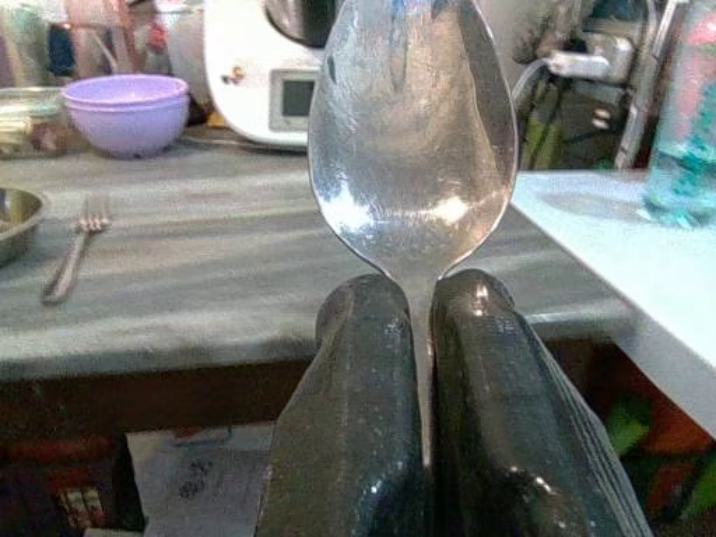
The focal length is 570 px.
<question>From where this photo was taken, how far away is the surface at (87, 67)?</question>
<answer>roughly 0.754 m</answer>
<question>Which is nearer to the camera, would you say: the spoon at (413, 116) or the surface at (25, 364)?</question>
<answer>the spoon at (413, 116)</answer>
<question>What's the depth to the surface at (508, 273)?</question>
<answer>roughly 0.444 m</answer>
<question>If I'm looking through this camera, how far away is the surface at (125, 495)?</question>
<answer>roughly 0.985 m</answer>
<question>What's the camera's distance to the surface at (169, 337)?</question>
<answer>roughly 0.344 m</answer>
